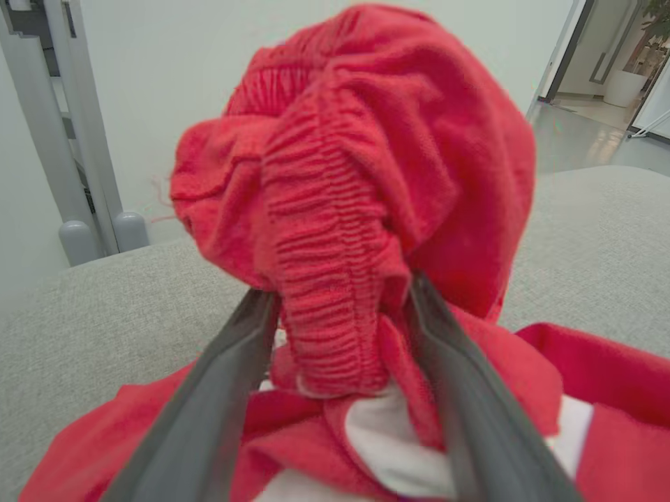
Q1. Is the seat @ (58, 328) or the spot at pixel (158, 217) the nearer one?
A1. The seat @ (58, 328).

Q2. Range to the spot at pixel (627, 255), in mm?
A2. 339 millimeters.

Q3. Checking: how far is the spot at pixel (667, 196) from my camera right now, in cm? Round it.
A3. 50 centimeters.

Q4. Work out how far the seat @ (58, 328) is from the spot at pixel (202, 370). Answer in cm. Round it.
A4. 19 centimeters.

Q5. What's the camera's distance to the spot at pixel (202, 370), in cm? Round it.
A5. 7 centimeters.

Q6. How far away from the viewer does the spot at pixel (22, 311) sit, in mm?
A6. 215 millimeters.

